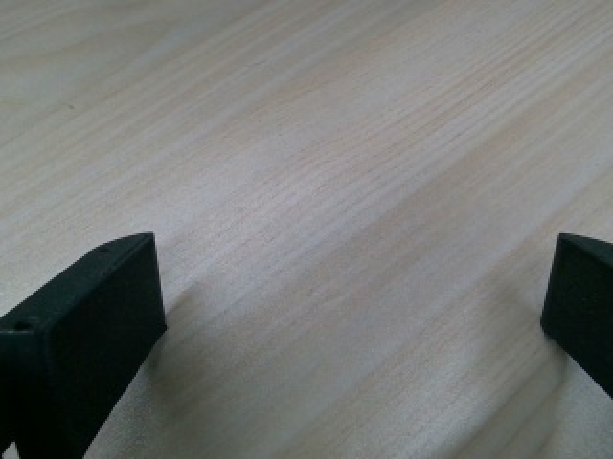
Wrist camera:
How far away does the spot at pixel 75,54 sit from the point where this was shot? Answer: From the viewpoint of this photo, the spot at pixel 75,54 is 20.2 centimetres away.
Identify whichever of the spot at pixel 508,299 and the spot at pixel 453,173 lies farther from the camera. Answer: Given the spot at pixel 508,299 and the spot at pixel 453,173, the farther one from the lens is the spot at pixel 453,173.
Out of the spot at pixel 110,134 and the spot at pixel 374,398, which one is the farther away? Answer: Measured from the camera, the farther of the spot at pixel 110,134 and the spot at pixel 374,398 is the spot at pixel 110,134.
which one is more distant the spot at pixel 359,400 or the spot at pixel 581,136 Answer: Given the spot at pixel 359,400 and the spot at pixel 581,136, the farther one from the lens is the spot at pixel 581,136.
The spot at pixel 110,134 is how far from the spot at pixel 75,54? Answer: The 3D distance between the spot at pixel 75,54 and the spot at pixel 110,134 comes to 6.2 centimetres.
Kindly provide the distance between the spot at pixel 374,398 and the spot at pixel 581,136. Answer: The actual distance between the spot at pixel 374,398 and the spot at pixel 581,136 is close to 13.9 centimetres.
What distance separates the spot at pixel 359,400 from the spot at pixel 453,173? Answer: The segment joining the spot at pixel 359,400 and the spot at pixel 453,173 has a length of 9.4 centimetres.
